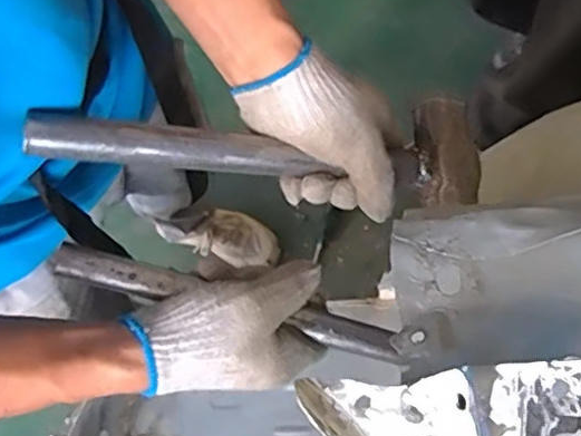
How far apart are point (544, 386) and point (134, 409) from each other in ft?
2.180

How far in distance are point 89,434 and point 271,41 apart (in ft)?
1.458

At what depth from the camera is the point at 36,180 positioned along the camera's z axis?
45.1 centimetres

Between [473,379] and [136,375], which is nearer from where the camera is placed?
[473,379]

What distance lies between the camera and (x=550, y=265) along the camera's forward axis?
25.3 cm

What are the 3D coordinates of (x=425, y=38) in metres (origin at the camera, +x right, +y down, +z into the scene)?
(0.332, -0.442, 1.585)

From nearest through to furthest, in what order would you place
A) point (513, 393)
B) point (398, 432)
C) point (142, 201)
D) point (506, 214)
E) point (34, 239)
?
1. point (513, 393)
2. point (398, 432)
3. point (506, 214)
4. point (34, 239)
5. point (142, 201)

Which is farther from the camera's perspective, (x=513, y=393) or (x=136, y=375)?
(x=136, y=375)

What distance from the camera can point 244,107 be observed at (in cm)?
43.2

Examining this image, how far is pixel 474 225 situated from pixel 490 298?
0.033 metres

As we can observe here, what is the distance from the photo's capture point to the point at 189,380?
0.400 metres

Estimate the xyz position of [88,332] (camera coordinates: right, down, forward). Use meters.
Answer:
(-0.123, 0.070, 0.393)

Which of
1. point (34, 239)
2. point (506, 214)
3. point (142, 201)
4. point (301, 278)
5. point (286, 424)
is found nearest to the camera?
point (506, 214)

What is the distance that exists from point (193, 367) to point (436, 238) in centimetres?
18.6

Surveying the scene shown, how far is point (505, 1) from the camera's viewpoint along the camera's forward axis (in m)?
0.987

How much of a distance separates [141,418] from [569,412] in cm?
66.8

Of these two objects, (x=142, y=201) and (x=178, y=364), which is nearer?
(x=178, y=364)

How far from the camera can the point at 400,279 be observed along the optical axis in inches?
10.98

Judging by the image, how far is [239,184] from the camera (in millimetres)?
1391

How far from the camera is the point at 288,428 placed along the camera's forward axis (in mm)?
781

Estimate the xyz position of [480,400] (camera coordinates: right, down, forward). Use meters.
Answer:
(0.063, 0.060, 0.213)

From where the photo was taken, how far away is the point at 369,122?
0.423 meters

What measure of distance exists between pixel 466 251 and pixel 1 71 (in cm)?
25.4
